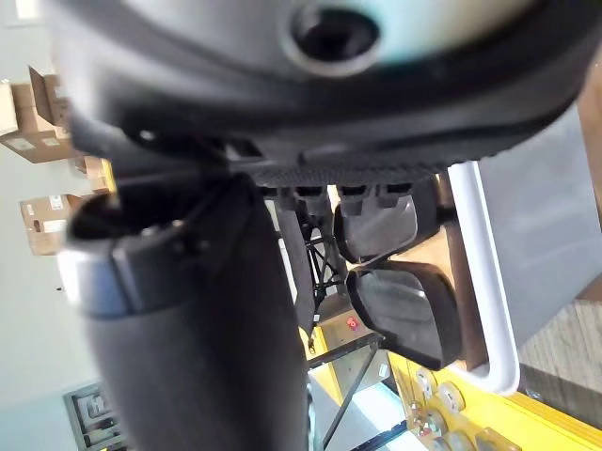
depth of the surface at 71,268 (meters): 0.051
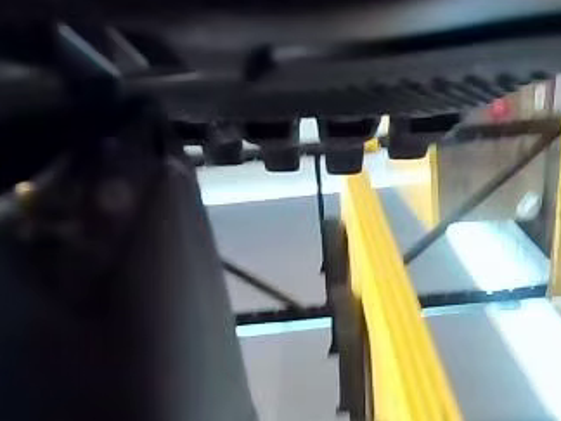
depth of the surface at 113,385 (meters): 0.062
